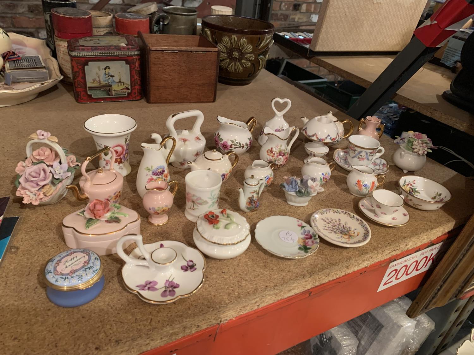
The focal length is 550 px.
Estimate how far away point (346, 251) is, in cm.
68.8
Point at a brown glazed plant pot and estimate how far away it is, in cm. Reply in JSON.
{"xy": [239, 46], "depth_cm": 99.7}
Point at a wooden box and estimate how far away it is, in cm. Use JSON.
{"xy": [178, 68], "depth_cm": 92.6}
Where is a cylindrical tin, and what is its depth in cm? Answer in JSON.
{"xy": [69, 31], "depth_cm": 91.9}
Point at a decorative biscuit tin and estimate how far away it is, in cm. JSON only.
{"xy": [106, 68], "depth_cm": 89.2}
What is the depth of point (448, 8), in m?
0.86
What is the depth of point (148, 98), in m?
0.95
